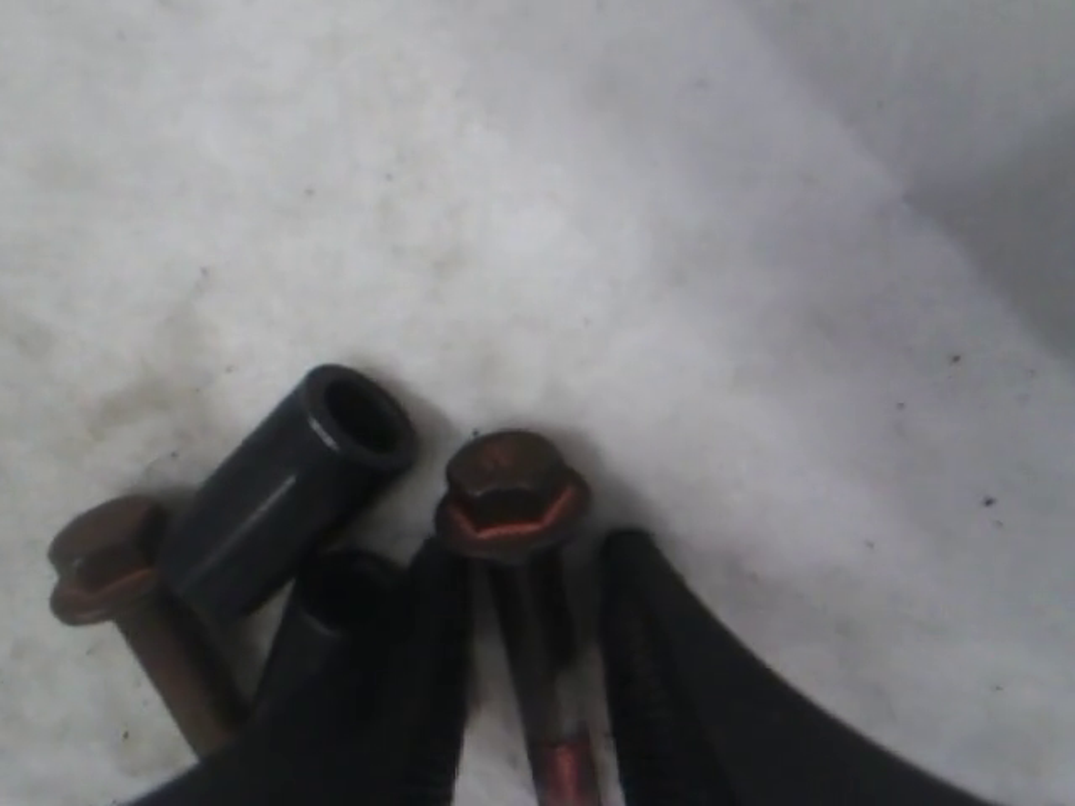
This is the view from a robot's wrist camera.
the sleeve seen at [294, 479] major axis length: 1.5 inches
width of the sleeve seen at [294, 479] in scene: 0.6 inches
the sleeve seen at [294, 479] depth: 4.0 inches
